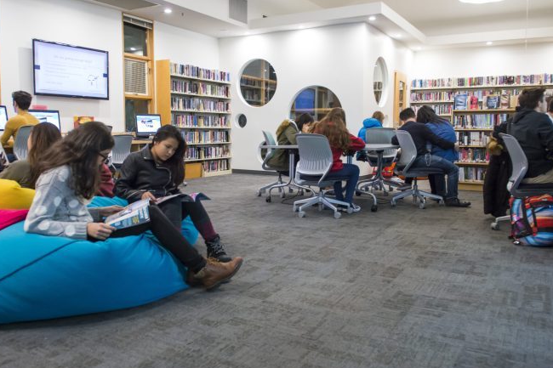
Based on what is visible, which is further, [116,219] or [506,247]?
[506,247]

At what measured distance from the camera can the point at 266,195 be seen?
23.0 ft

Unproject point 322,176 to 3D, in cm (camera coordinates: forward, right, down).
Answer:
(516, 48, -8)

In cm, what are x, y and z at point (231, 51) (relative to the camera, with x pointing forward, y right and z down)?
(1040, -94, -281)

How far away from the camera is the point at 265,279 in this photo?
10.1 feet

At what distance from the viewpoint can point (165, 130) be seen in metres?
3.30

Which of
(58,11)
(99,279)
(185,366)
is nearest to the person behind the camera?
(185,366)

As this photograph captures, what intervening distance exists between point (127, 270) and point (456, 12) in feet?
35.0

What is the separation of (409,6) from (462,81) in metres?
2.32

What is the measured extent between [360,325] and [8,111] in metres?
6.21

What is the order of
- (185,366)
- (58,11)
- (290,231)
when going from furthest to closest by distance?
(58,11) > (290,231) > (185,366)

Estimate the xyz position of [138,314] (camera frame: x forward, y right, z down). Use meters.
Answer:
(2.52, -0.71, 0.67)

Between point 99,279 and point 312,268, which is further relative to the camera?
point 312,268

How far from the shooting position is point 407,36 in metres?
10.2

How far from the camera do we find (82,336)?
88.7 inches

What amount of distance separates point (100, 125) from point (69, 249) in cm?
62

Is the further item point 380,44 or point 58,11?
point 380,44

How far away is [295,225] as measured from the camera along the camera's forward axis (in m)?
4.78

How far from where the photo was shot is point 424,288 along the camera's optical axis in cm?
292

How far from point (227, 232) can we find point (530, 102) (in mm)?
3024

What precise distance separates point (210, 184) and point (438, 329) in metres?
6.51

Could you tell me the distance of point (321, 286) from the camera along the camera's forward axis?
2942 millimetres

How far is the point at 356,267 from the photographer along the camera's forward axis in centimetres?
337
